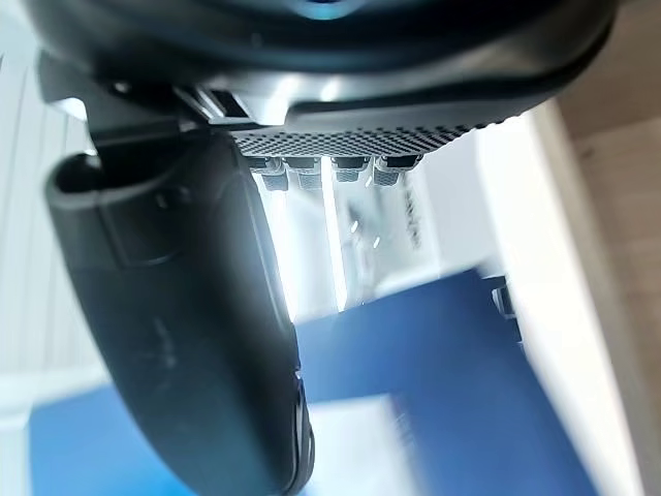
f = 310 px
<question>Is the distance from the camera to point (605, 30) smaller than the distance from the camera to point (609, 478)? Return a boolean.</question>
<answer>true</answer>
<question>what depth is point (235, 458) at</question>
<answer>2.6 inches</answer>
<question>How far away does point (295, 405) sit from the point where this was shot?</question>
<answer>3.1 inches</answer>
